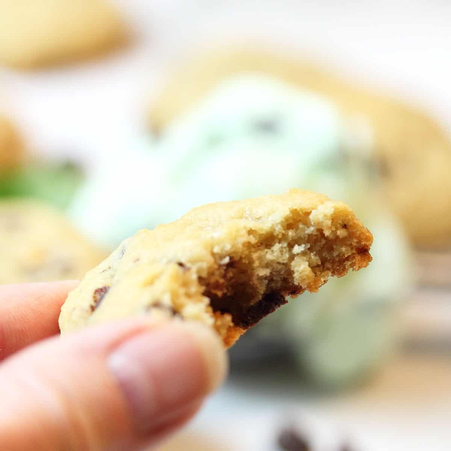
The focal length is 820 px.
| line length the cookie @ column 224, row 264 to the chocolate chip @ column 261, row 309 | 14 mm |
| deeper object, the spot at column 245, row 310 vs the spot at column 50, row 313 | the spot at column 50, row 313 |
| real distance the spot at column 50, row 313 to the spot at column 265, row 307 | 44 mm |
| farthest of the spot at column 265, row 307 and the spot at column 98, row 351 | the spot at column 265, row 307 |
